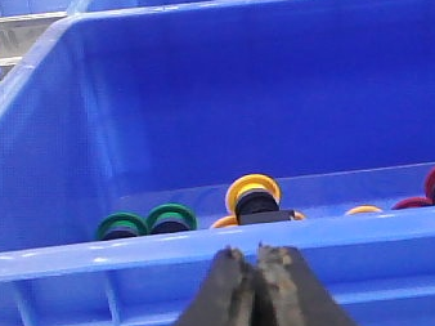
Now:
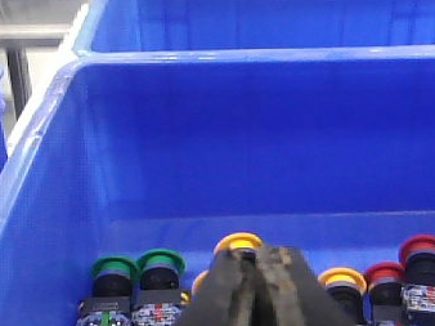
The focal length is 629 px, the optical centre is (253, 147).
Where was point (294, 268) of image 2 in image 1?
on the gripper
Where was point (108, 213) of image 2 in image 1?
[115, 185]
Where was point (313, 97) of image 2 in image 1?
[318, 38]
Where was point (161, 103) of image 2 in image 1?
[160, 57]
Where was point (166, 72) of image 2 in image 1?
[163, 22]
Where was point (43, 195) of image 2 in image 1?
[35, 126]
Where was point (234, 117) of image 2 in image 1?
[238, 68]
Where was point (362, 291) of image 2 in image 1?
hidden
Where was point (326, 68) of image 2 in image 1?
[328, 5]
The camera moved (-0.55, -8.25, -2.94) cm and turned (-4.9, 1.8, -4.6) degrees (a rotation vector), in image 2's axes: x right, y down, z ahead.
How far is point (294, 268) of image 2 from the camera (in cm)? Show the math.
Match in image 1: it moves with the camera, so can't triangulate
Depth by eye ≈ 11.2 cm
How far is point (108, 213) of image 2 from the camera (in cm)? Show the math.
Match in image 1: (115, 185)
Lens distortion: small
With the camera's turn undone = (115, 185) rotated by (4.9, -1.8, 4.6) degrees = (94, 119)
Parallax in y = 119 - 213 = -94 px
Pixels from centre = 119 - 147 = -28 px
Depth = (focal length · move down - pixels from centre · move ahead) / parallax = (629 · (-8.25) - (-28) · (-2.94)) / (-94) = (-5189.25 - 82.32) / (-94) = -5271.57 / (-94) = 56.1 cm
